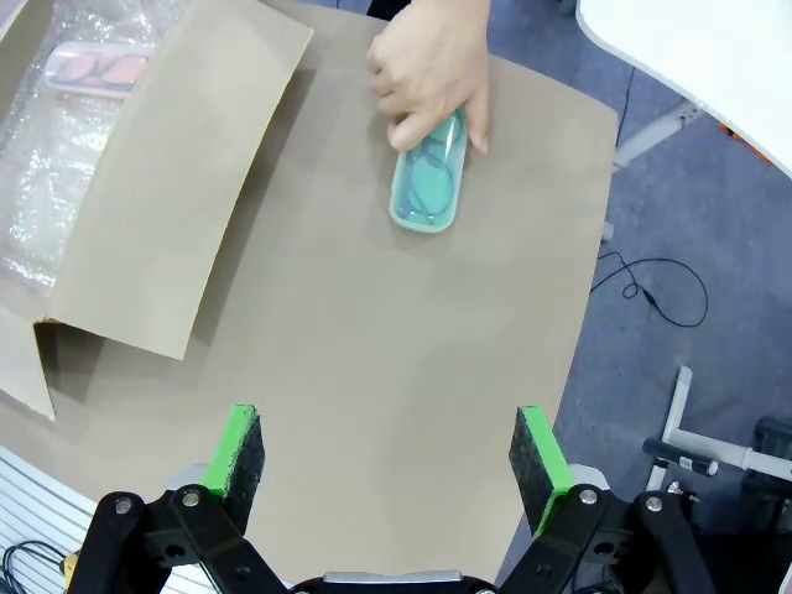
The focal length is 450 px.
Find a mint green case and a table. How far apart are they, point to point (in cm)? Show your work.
Mint green case: pixel (431, 186), depth ≈ 40.9 cm
Table: pixel (371, 347), depth ≈ 41.1 cm
Gap across the image ≈ 16.0 cm
Depth gap = 41.1 - 40.9 = 0.2 cm
Distance = √(gap across the image² + depth gap²) = √(16.0² + 0.2²) = 16.0 cm
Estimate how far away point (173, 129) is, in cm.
32.9
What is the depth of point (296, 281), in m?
0.408
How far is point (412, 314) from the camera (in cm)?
41.6
